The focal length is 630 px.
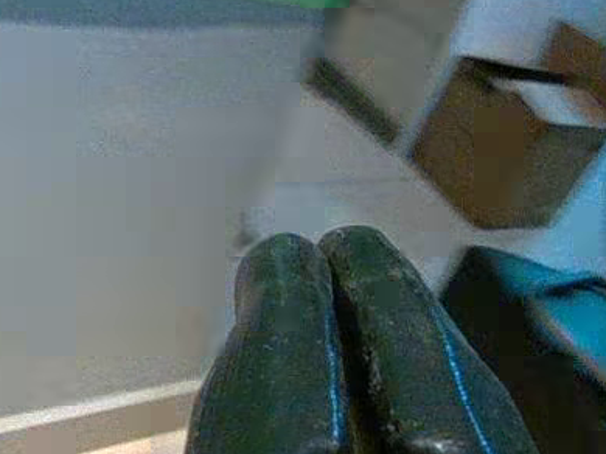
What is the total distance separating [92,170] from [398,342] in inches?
20.95

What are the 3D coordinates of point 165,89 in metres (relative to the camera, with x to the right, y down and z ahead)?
(-0.120, -0.119, 0.540)

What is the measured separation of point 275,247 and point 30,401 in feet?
2.49

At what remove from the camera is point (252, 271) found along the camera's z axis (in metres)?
0.08

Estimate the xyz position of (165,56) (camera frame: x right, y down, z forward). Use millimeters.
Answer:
(-116, -143, 521)

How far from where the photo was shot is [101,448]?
2.643 ft

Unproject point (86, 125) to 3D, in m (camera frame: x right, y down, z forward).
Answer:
(-0.185, -0.087, 0.527)

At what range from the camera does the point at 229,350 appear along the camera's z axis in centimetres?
7.0

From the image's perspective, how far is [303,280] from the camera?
7.8cm

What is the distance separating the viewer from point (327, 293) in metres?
0.08

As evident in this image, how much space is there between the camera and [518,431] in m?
0.06

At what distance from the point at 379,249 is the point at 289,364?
1.17 inches

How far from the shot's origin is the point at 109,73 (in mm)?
509

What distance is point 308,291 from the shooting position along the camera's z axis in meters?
0.08

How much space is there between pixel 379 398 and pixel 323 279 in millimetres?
22

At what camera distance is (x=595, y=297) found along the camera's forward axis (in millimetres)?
844
